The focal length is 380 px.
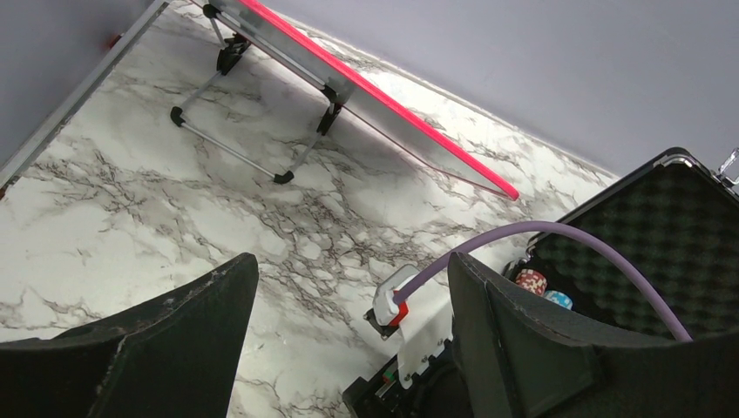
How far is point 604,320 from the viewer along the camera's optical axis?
50.6cm

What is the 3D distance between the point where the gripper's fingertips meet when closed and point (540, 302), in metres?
0.074

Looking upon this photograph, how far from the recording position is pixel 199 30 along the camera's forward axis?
512 millimetres

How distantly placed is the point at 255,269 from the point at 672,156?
42.0 cm

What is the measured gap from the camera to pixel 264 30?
264 mm

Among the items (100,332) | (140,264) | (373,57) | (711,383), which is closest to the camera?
(711,383)

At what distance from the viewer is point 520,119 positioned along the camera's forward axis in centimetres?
67.5

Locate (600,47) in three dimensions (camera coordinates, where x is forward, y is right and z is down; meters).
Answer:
(0.535, 0.326, -0.238)

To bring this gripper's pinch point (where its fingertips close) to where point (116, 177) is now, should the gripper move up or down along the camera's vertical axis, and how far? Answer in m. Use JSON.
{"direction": "up", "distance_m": 0.057}

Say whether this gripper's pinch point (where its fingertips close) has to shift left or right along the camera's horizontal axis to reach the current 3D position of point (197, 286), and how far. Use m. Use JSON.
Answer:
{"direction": "left", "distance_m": 0.042}

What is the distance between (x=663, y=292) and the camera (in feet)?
1.510

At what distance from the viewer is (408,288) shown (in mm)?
271

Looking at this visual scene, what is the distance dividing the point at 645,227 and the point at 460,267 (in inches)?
16.01

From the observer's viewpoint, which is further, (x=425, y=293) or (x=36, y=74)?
(x=36, y=74)

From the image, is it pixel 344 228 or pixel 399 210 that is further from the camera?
pixel 399 210

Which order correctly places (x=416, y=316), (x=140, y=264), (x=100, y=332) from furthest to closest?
(x=140, y=264)
(x=416, y=316)
(x=100, y=332)

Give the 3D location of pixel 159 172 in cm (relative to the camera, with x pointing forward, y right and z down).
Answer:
(41.5, -23.7, -4.5)

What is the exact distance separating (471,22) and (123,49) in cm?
46.7

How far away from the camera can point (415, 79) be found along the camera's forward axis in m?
0.633

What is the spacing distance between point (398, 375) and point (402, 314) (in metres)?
0.050

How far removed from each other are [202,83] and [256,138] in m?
0.103

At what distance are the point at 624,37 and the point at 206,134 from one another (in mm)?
571

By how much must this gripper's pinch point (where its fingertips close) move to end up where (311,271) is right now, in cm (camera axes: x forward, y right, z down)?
(28.2, -6.3, 4.7)

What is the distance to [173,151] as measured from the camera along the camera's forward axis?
0.430 metres

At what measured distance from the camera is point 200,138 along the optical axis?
1.472 ft

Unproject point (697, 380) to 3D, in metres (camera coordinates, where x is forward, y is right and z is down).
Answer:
(0.042, 0.037, 0.019)

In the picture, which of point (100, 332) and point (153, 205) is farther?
point (153, 205)
